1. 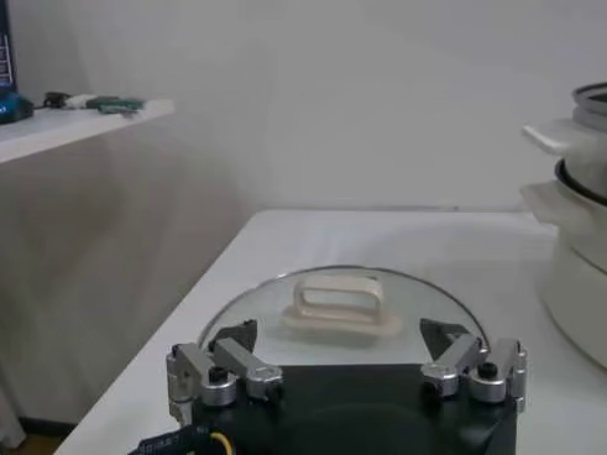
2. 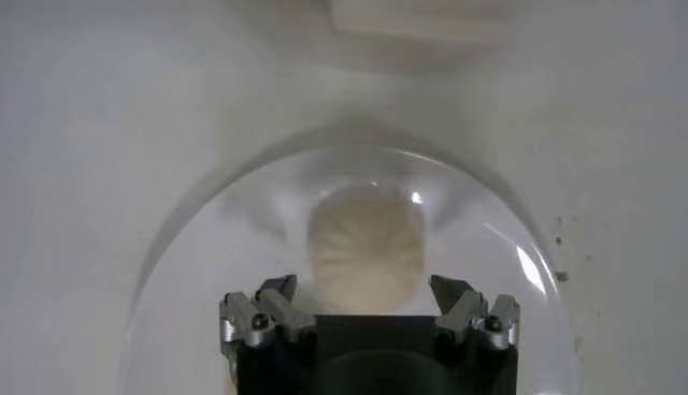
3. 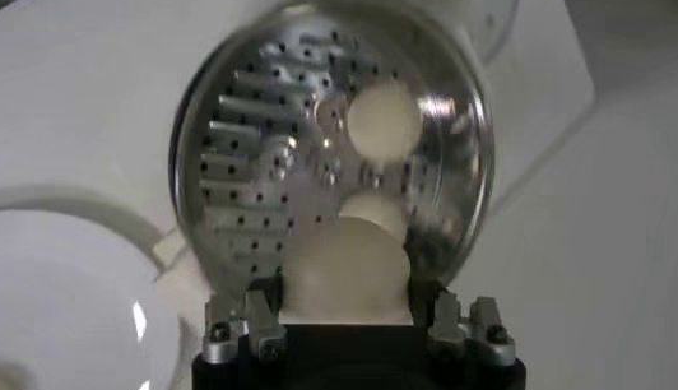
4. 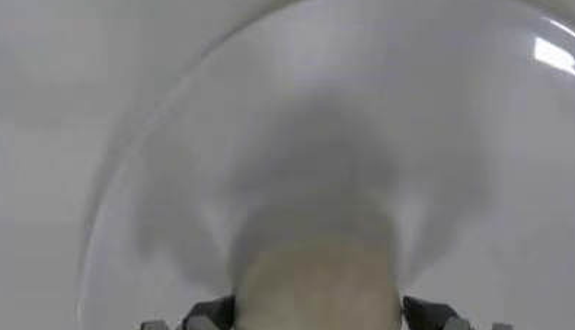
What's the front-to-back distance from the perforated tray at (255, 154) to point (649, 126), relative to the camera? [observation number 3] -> 293 mm
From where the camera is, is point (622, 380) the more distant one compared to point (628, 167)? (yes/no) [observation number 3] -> No
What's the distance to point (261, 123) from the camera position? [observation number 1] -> 702 mm
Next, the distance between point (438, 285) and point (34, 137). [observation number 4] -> 212 mm
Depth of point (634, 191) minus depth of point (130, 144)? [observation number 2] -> 50 mm
